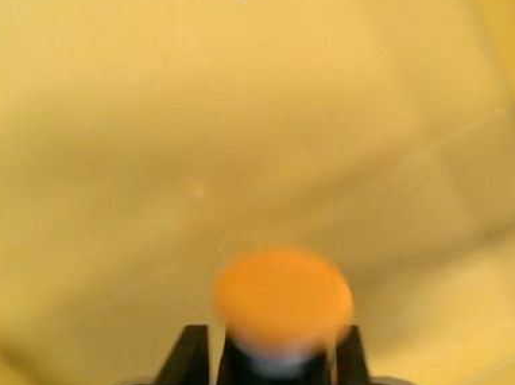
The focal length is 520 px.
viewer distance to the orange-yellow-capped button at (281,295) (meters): 0.140
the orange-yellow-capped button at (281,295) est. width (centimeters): 3.7
